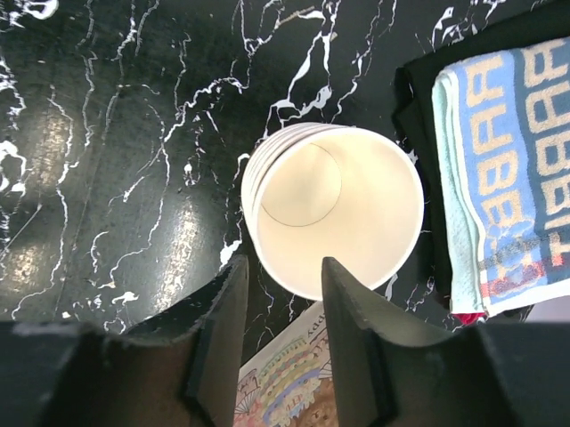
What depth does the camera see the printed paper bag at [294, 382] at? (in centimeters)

Approximately 29.5 centimeters.

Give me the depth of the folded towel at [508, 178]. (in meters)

It's 0.314 meters away.

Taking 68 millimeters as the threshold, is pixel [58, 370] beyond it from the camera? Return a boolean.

False

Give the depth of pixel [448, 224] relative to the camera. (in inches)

Depth: 12.9 inches.

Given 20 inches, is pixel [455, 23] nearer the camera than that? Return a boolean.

True

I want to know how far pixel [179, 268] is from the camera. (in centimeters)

Estimated at 32.1 centimeters.

